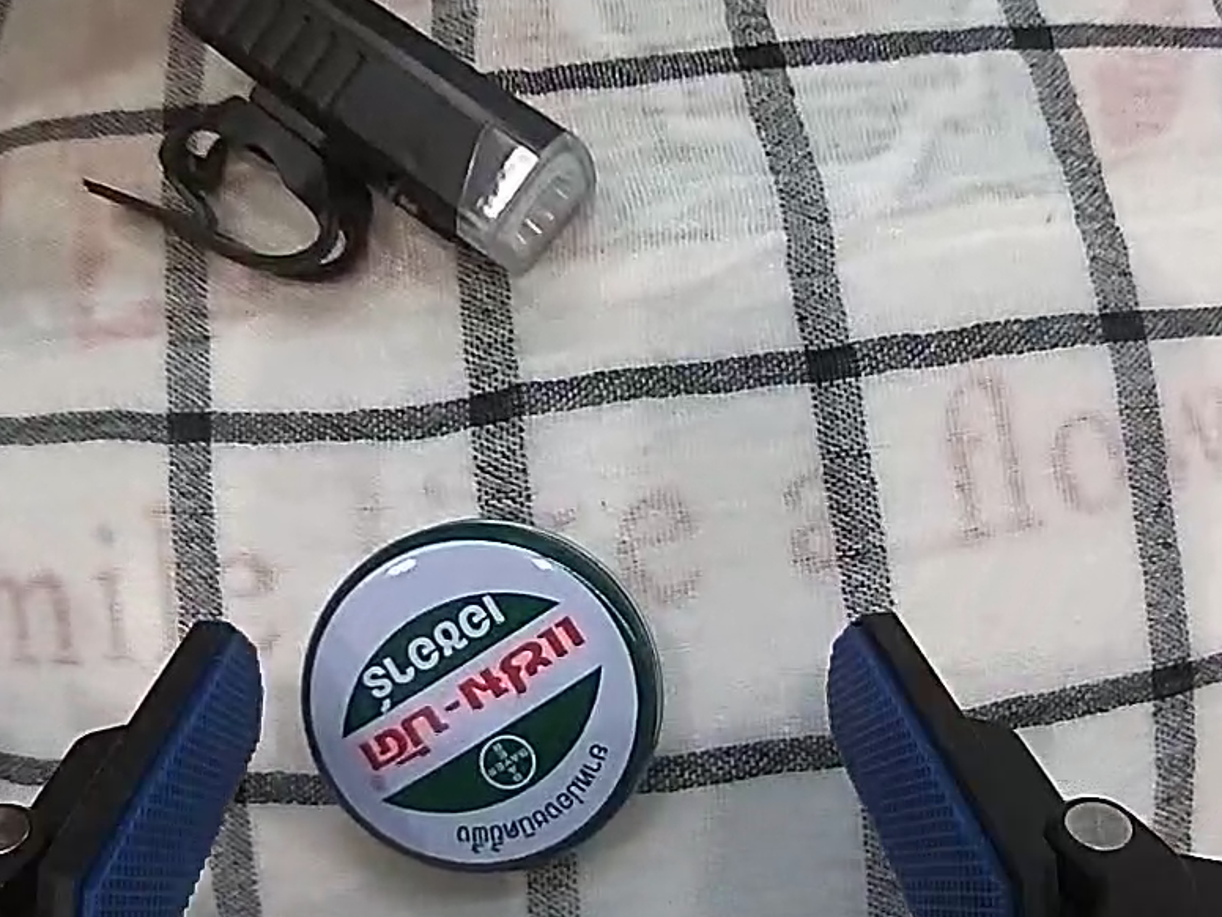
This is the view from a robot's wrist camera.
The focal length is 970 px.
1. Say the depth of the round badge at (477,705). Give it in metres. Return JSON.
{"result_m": 0.12}
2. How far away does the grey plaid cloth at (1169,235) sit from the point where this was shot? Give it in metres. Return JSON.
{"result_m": 0.15}
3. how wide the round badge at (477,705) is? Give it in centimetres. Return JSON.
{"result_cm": 5}
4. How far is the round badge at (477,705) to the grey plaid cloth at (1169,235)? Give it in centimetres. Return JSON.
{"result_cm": 14}
